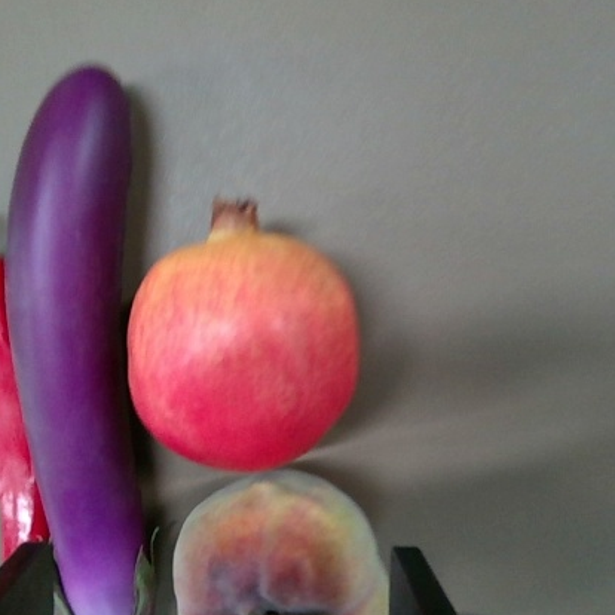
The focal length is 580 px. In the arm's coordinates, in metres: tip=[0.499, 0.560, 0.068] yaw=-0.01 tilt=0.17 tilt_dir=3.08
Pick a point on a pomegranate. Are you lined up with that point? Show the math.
Pomegranate: at (245, 326)
Where the gripper would land: (235, 538)
Error right in the image ≈ 0.006 m
Error up in the image ≈ 0.066 m
Image right, in the arm's axes = (cos(yaw), sin(yaw)) = (cos(-0.01), sin(-0.01)) = (1.000, -0.010)
Image up, in the arm's axes = (-sin(yaw), cos(yaw)) = (0.010, 1.000)
Move = error right * image right + error up * image up = 0.006 * (1.000, -0.010) + 0.066 * (0.010, 1.000) = (0.007, 0.066) m
Target = tip + move = (0.499, 0.560) + (0.007, 0.066) = (0.506, 0.626) m
Length of the move = sqrt(0.007^2 + 0.066^2) = 0.066 m
Lined up (within 0.02 m)? 0.066 >= 0.02, so no
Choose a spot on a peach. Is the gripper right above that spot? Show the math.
Peach: at (281, 581)
Where the gripper would land: (235, 538)
Error right in the image ≈ 0.015 m
Error up in the image ≈ -0.011 m
Image right, in the arm's axes = (cos(yaw), sin(yaw)) = (cos(-0.01), sin(-0.01)) = (1.000, -0.010)
Image up, in the arm's axes = (-sin(yaw), cos(yaw)) = (0.010, 1.000)
Move = error right * image right + error up * image up = 0.015 * (1.000, -0.010) + (-0.011) * (0.010, 1.000) = (0.015, -0.011) m
Target = tip + move = (0.499, 0.560) + (0.015, -0.011) = (0.514, 0.549) m
Length of the move = sqrt(0.015^2 + (-0.011)^2) = 0.019 m
Lined up (within 0.02 m)? 0.019 < 0.02, so yes
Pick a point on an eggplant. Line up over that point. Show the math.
Eggplant: at (73, 173)
Where the gripper would land: (235, 538)
Error right in the image ≈ -0.057 m
Error up in the image ≈ 0.115 m
Image right, in the arm's axes = (cos(yaw), sin(yaw)) = (cos(-0.01), sin(-0.01)) = (1.000, -0.010)
Image up, in the arm's axes = (-sin(yaw), cos(yaw)) = (0.010, 1.000)
Move = error right * image right + error up * image up = -0.057 * (1.000, -0.010) + 0.115 * (0.010, 1.000) = (-0.056, 0.116) m
Target = tip + move = (0.499, 0.560) + (-0.056, 0.116) = (0.443, 0.676) m
Length of the move = sqrt((-0.056)^2 + 0.116^2) = 0.129 m
Already lined up (within 0.02 m)? 0.129 >= 0.02, so no
